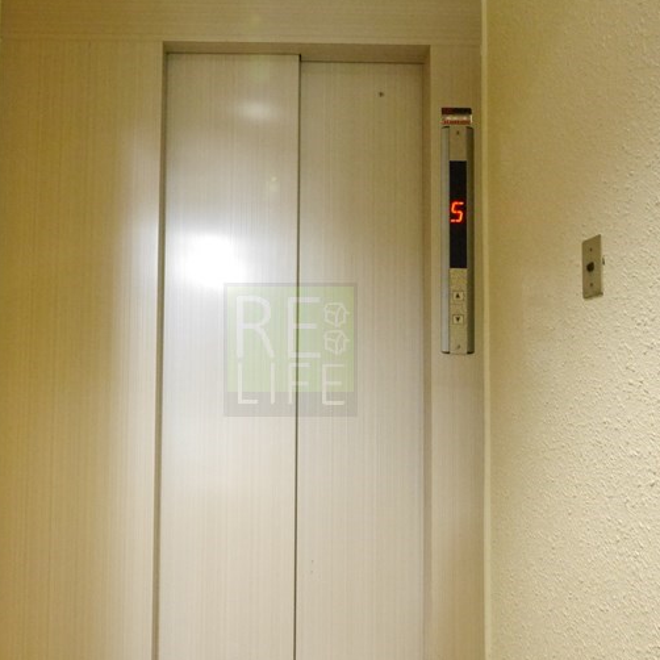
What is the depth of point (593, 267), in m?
1.091
